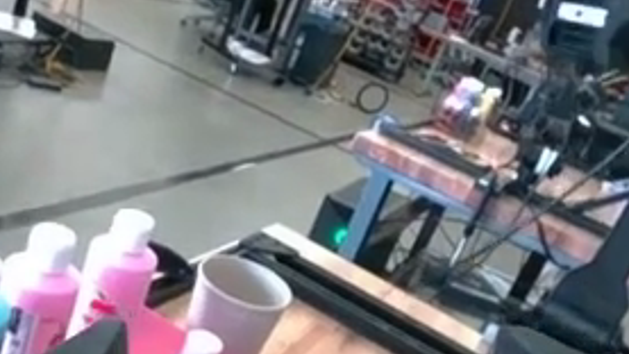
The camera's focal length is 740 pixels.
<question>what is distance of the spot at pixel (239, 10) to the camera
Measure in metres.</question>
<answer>5.548 m</answer>
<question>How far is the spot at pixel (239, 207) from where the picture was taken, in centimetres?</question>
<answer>348.9 cm</answer>
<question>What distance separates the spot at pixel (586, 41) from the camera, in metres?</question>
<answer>0.519 m</answer>
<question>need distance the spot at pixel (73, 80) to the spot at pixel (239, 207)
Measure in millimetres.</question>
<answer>1652 mm</answer>
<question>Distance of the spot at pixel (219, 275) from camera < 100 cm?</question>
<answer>Yes</answer>
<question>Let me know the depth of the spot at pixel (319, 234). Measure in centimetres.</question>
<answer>242.9 cm</answer>
